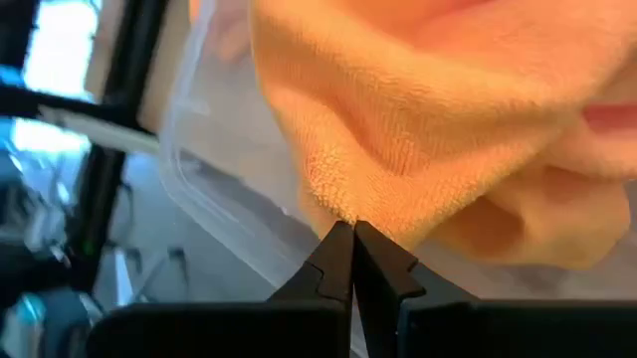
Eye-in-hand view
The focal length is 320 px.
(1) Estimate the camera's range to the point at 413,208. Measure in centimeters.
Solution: ~12.0 cm
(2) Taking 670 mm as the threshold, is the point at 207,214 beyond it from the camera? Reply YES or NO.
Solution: NO
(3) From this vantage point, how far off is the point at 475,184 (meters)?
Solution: ~0.122 m
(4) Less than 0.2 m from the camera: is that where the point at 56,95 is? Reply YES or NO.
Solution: NO
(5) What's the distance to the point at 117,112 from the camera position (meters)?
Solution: ~0.432 m
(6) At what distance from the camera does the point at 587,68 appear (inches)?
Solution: ~4.8 in
